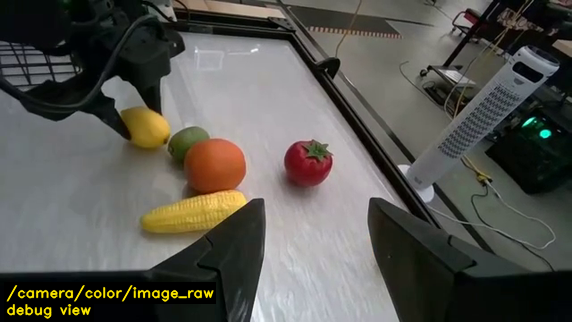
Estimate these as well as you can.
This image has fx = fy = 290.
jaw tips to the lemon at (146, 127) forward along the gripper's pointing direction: 10.3 inches
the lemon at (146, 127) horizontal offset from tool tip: 7.6 inches left
